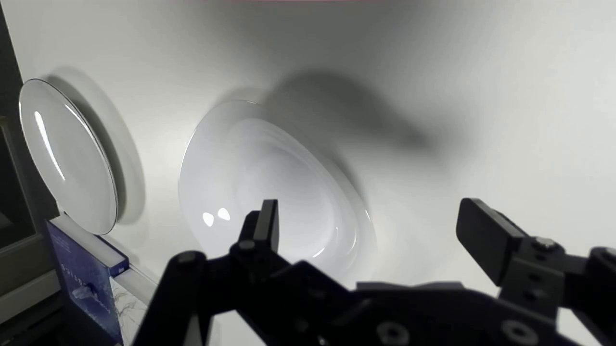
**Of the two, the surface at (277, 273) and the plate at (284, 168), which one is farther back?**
The plate at (284, 168).

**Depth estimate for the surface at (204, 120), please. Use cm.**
Approximately 34.5 centimeters.

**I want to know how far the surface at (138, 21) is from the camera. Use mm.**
Approximately 359 millimeters.

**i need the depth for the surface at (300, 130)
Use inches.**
Approximately 11.7 inches.

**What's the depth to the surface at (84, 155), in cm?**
Approximately 49.7 centimeters.

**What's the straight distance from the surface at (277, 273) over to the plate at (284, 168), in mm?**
Approximately 229 millimeters.

